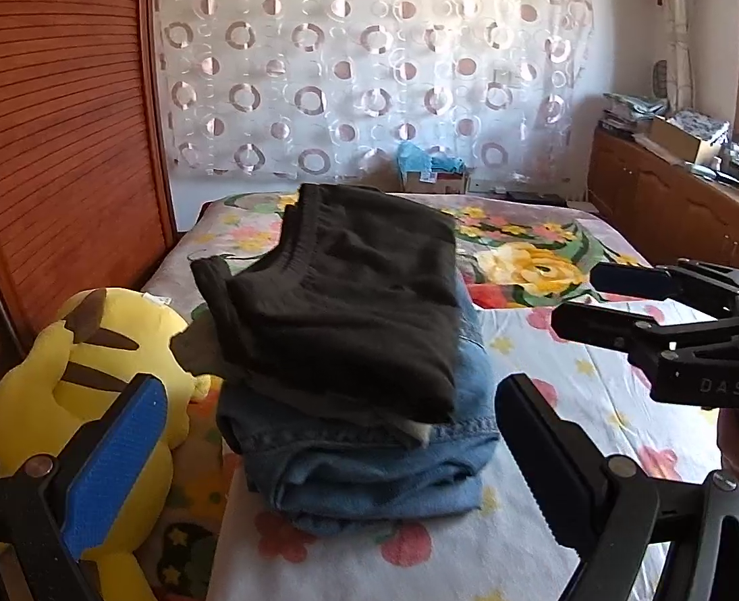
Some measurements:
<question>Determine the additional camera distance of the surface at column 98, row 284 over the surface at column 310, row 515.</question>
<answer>Roughly 54 centimeters farther from the camera.</answer>
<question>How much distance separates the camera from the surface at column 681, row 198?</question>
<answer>It's roughly 137 centimeters from the lens.</answer>
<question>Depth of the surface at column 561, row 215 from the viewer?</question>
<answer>It's 140 centimeters away.</answer>
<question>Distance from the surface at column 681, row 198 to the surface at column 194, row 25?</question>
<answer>Looks like 230 centimeters.</answer>
